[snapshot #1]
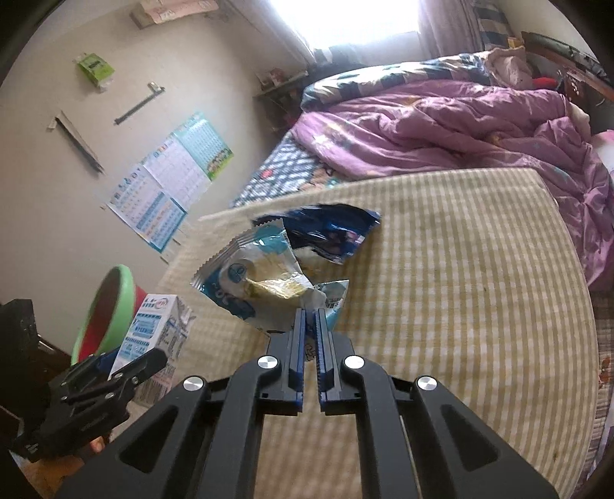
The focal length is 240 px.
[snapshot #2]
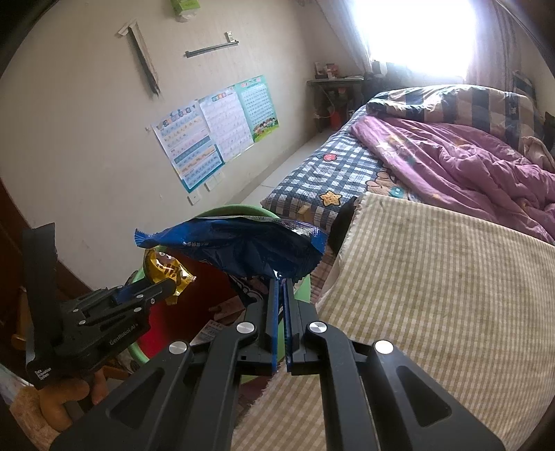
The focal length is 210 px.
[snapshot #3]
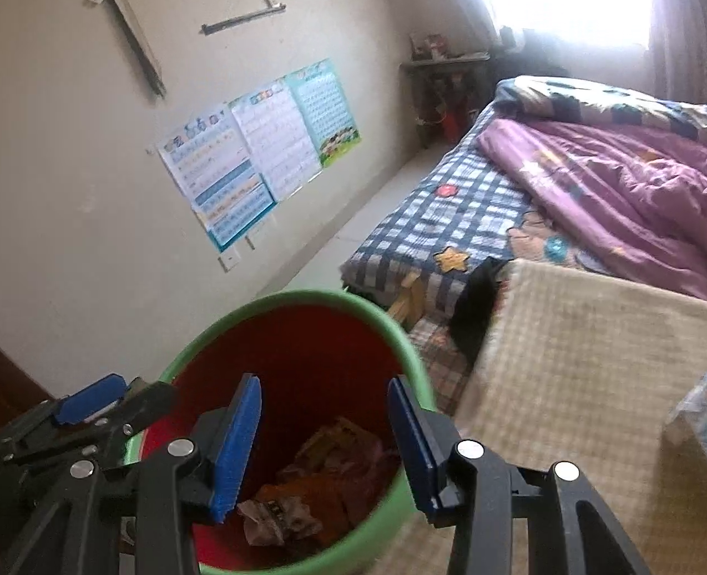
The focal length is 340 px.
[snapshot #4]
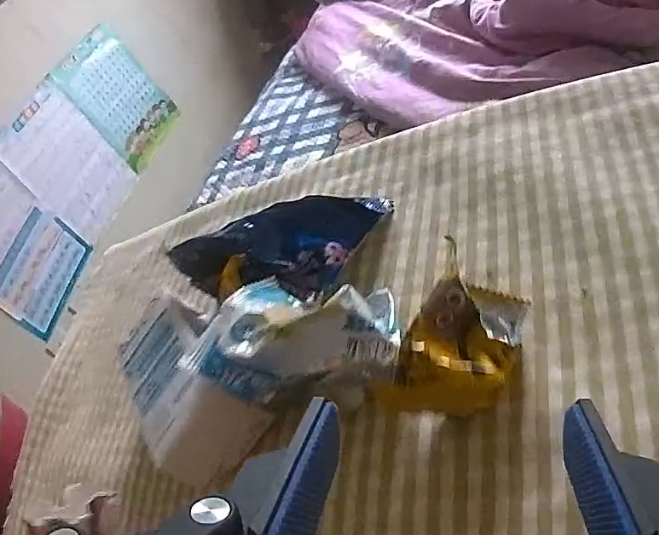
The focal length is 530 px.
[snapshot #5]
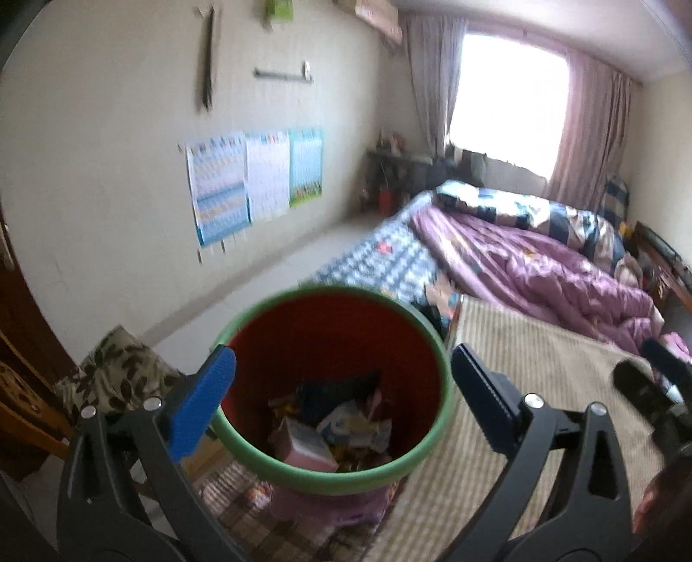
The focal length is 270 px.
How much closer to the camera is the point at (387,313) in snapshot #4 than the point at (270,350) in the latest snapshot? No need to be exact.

95 mm

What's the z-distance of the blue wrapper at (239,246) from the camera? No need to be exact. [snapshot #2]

127 mm

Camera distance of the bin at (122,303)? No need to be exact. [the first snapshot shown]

280 mm

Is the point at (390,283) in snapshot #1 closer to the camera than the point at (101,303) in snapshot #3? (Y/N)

Y

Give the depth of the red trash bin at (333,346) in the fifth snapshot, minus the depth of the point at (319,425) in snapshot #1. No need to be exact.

219 mm

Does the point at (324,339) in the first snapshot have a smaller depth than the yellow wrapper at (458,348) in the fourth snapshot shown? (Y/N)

Y

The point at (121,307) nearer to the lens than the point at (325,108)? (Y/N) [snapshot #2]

Y

